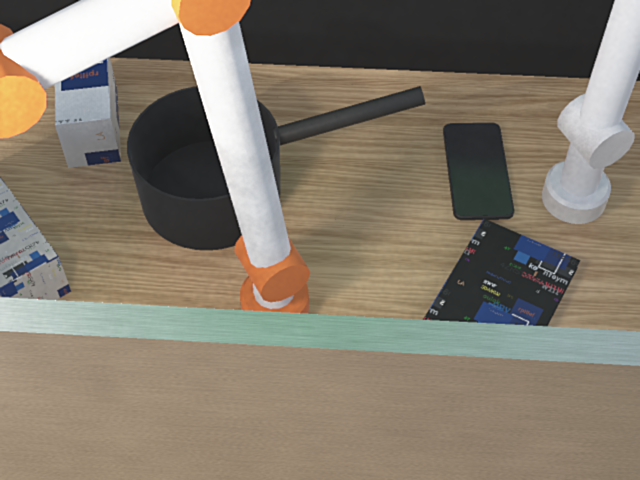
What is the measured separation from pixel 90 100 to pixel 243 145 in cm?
41.0

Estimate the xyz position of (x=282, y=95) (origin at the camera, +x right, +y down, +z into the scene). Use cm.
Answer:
(-4.8, -18.4, 132.0)

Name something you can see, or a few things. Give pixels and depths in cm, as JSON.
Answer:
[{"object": "phone", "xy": [477, 171], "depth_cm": 123.6}, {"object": "book", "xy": [504, 280], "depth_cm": 113.6}]

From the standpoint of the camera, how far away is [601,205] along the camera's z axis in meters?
1.180

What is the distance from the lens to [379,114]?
115.8 cm

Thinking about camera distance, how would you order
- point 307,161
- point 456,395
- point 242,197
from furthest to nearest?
1. point 307,161
2. point 242,197
3. point 456,395

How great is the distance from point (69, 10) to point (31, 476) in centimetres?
31.8

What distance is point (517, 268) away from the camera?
3.759 ft

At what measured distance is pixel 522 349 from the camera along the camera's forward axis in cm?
52.2

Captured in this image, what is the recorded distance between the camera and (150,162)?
1231 millimetres

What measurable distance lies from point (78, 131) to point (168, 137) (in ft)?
0.346

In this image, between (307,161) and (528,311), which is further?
(307,161)

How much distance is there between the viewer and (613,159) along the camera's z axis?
1122mm

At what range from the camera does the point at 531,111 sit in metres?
1.303

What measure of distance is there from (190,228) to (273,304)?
0.137 m

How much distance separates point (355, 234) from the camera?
1192 millimetres

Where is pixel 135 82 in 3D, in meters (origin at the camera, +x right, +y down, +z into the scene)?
(-0.238, -0.203, 1.334)

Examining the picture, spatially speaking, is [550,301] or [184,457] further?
[550,301]
